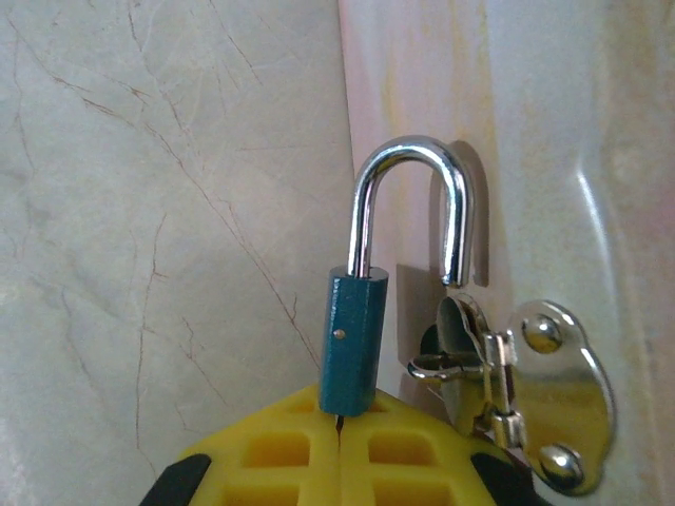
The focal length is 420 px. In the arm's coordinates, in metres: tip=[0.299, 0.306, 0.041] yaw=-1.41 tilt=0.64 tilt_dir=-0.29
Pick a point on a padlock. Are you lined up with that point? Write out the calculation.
Padlock: at (357, 285)
Where the gripper would land if lowered vertically: (310, 387)
Error right in the image ≈ -0.004 m
Error up in the image ≈ 0.028 m
Image right, in the arm's axes = (cos(yaw), sin(yaw)) = (cos(-1.41), sin(-1.41)) = (0.160, -0.987)
Image up, in the arm's axes = (-sin(yaw), cos(yaw)) = (0.987, 0.160)
Move = error right * image right + error up * image up = -0.004 * (0.160, -0.987) + 0.028 * (0.987, 0.160) = (0.027, 0.008) m
New position = tip + move = (0.299, 0.306) + (0.027, 0.008) = (0.326, 0.314) m
Distance to move = sqrt(0.027^2 + 0.008^2) = 0.028 m
Lined up (within 0.02 m)? 0.028 >= 0.02, so no
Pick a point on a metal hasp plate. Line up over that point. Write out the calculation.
Metal hasp plate: at (561, 387)
Where the gripper would land if lowered vertically: (310, 387)
Error right in the image ≈ 0.012 m
Error up in the image ≈ 0.014 m
Image right, in the arm's axes = (cos(yaw), sin(yaw)) = (cos(-1.41), sin(-1.41)) = (0.160, -0.987)
Image up, in the arm's axes = (-sin(yaw), cos(yaw)) = (0.987, 0.160)
Move = error right * image right + error up * image up = 0.012 * (0.160, -0.987) + 0.014 * (0.987, 0.160) = (0.016, -0.010) m
New position = tip + move = (0.299, 0.306) + (0.016, -0.010) = (0.315, 0.296) m
Distance to move = sqrt(0.016^2 + (-0.010)^2) = 0.019 m
Lined up before the move (within 0.02 m)? 0.019 < 0.02, so yes
